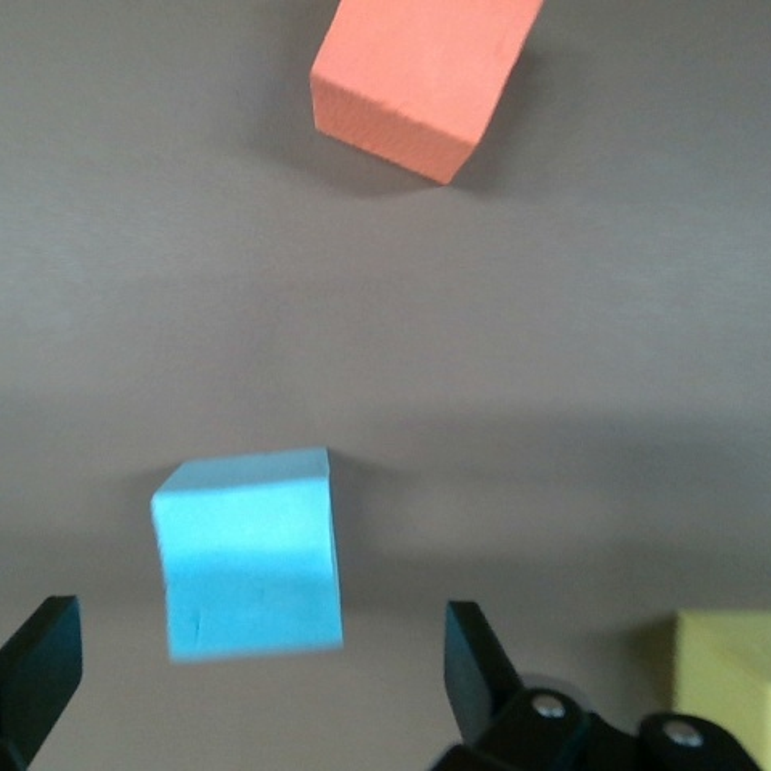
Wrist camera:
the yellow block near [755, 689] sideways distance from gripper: 17.5 cm to the right
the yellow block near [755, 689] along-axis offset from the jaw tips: 5.4 cm
